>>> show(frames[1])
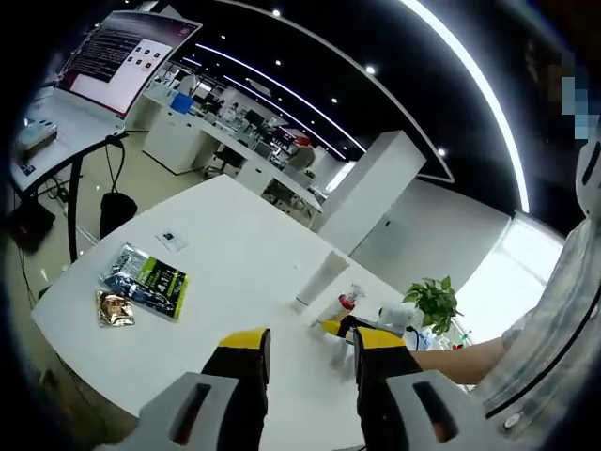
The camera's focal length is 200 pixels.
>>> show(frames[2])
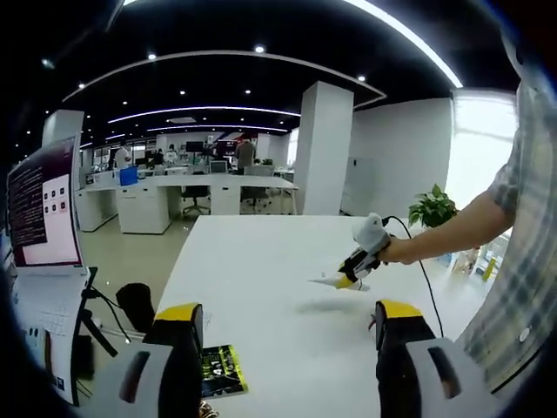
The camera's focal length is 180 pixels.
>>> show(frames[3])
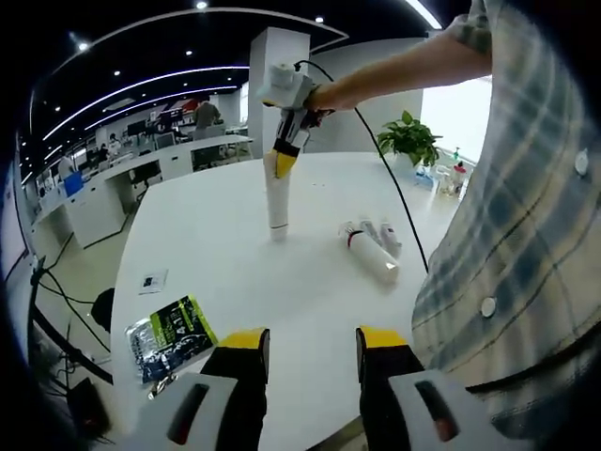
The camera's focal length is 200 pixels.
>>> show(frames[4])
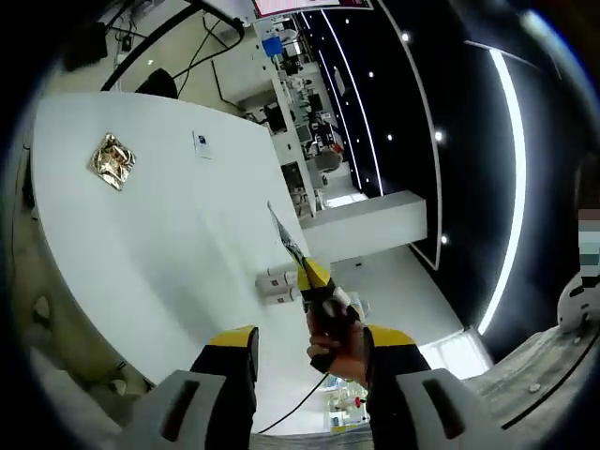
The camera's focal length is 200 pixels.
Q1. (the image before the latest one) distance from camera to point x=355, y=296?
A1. 0.3 m

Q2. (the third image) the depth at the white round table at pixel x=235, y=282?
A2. 0.3 m

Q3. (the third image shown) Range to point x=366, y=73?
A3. 0.2 m

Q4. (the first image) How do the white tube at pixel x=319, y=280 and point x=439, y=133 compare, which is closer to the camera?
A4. the white tube at pixel x=319, y=280

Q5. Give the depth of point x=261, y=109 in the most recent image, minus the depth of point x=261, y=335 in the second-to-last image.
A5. 2.7 m

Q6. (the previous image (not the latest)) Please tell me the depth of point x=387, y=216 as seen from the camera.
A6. 0.6 m

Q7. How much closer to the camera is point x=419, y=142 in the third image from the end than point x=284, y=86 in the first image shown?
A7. 1.7 m

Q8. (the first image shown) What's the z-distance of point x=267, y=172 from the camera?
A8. 2.3 m

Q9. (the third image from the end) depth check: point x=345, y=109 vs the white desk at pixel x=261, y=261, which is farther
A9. point x=345, y=109

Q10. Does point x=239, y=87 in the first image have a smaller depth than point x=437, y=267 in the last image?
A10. no

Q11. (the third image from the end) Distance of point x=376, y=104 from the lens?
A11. 2.7 m

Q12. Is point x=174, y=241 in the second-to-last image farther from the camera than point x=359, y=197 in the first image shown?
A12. no

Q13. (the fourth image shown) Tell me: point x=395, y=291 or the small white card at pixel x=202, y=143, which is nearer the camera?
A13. the small white card at pixel x=202, y=143

